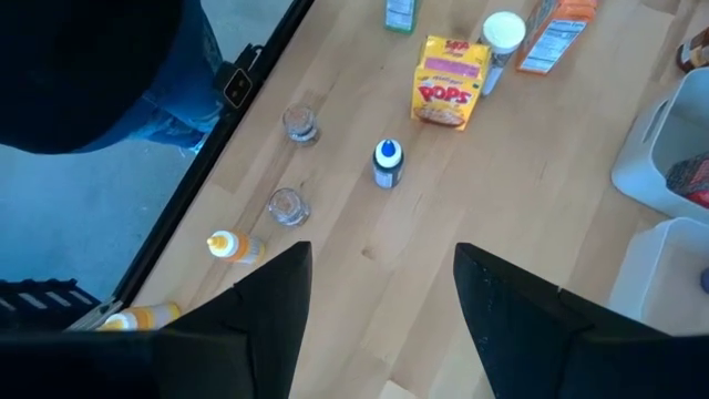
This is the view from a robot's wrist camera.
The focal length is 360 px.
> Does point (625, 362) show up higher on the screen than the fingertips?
No.
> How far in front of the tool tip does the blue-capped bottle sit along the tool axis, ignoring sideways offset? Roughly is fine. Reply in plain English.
Estimated 271 mm.
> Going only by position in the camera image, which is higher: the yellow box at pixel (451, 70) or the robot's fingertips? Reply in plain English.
In the camera image, the yellow box at pixel (451, 70) appears higher than the robot's fingertips.
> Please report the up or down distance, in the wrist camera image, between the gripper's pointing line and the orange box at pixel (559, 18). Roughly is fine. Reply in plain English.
101 mm up in the tool frame.
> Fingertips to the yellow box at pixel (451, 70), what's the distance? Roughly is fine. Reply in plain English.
About 309 mm from the yellow box at pixel (451, 70).
